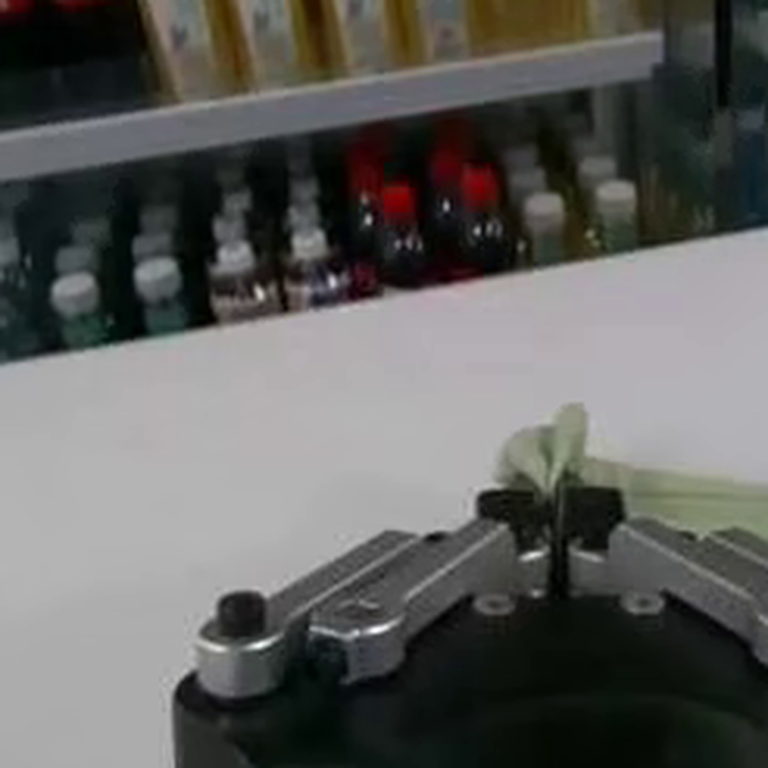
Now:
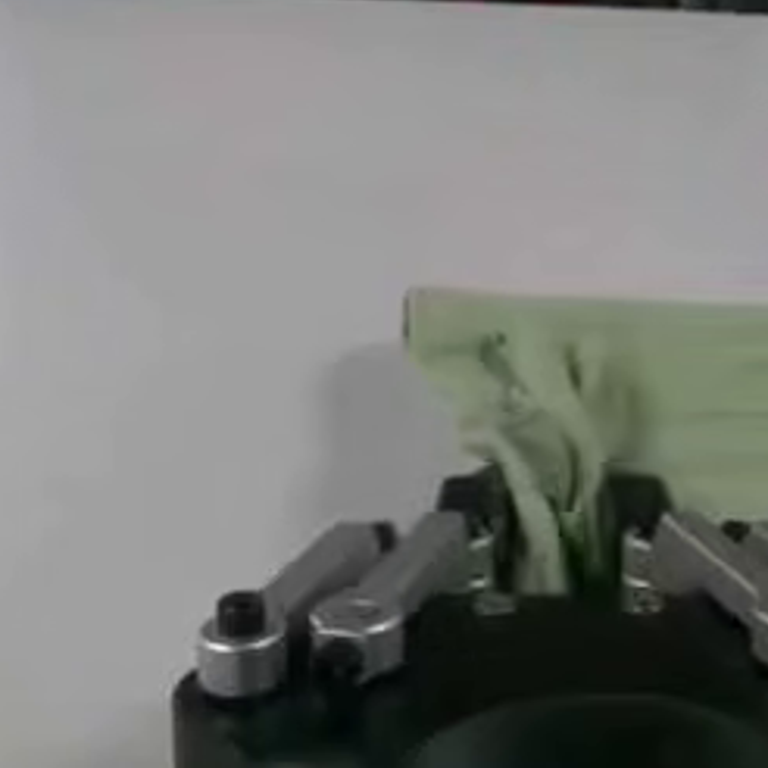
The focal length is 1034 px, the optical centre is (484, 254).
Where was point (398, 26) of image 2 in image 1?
[294, 380]
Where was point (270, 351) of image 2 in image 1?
out of view
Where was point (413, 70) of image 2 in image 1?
[334, 488]
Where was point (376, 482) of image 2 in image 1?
out of view
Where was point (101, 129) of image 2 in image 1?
out of view
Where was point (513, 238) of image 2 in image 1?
out of view
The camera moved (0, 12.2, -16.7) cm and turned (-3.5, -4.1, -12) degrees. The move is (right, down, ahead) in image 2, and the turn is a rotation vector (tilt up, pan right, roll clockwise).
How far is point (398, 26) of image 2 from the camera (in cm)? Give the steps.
In image 1: (294, 380)
Lens distortion: small
With the camera's turn undone = (294, 380) rotated by (3.5, 4.1, 12) degrees = (355, 282)
Parallax in y = 282 − 26 = 256 px
Pixels from centre = 282 − 254 = 28 px
Depth = (focal length × move down − pixels from centre × move ahead) ÷ parallax = (1034 × 12.2 − 28 × (-16.7)) ÷ 256 = (12614.8 − (-467.6)) ÷ 256 = 13082.4 ÷ 256 = 51.1 cm
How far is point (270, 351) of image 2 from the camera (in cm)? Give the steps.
In image 1: out of view, so can't triangulate
Estimated depth ≈ 28.5 cm
